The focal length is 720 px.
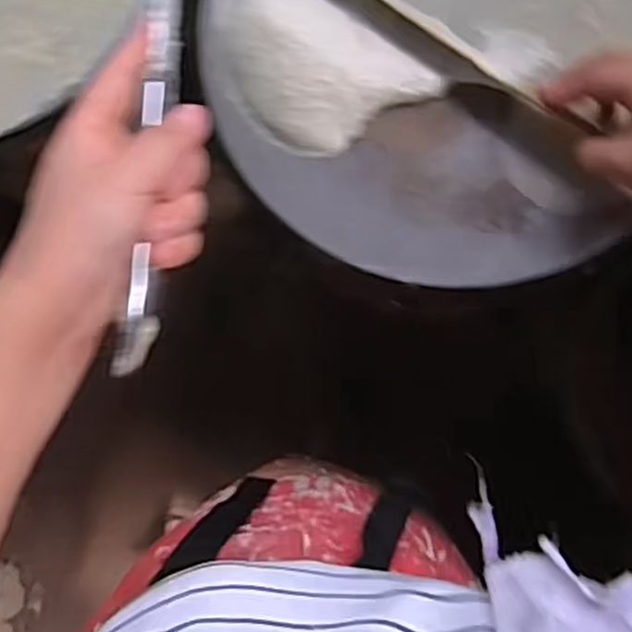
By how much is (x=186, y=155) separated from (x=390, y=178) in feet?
0.67

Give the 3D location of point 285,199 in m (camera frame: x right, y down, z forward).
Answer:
(-0.020, -0.085, 0.523)

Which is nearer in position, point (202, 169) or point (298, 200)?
point (202, 169)

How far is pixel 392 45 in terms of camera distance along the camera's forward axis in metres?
0.50

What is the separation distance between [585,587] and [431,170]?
29.9cm

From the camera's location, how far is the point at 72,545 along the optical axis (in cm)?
142.5

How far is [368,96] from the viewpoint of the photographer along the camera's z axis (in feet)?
1.62

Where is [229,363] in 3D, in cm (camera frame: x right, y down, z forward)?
(-15.8, 8.8, 142.2)

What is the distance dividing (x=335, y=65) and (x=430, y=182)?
10.4 cm

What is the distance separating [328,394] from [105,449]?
0.43 meters

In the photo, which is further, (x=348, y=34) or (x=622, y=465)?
(x=622, y=465)

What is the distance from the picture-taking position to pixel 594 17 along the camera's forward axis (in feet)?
1.59

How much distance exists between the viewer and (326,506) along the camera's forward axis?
0.64 metres

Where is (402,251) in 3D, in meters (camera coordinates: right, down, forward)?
(0.064, -0.047, 0.513)

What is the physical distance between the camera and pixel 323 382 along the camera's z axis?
1.37 meters

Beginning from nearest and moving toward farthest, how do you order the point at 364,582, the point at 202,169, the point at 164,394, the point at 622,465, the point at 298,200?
the point at 364,582
the point at 202,169
the point at 298,200
the point at 622,465
the point at 164,394

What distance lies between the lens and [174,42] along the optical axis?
0.36 m

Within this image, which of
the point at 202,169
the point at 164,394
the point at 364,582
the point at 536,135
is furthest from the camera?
the point at 164,394

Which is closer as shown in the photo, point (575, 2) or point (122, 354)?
point (122, 354)

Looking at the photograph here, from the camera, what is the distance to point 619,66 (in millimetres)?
418

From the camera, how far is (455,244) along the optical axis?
0.50 meters

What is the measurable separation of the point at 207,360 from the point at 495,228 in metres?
1.00

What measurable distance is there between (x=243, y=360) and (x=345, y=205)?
3.035 feet
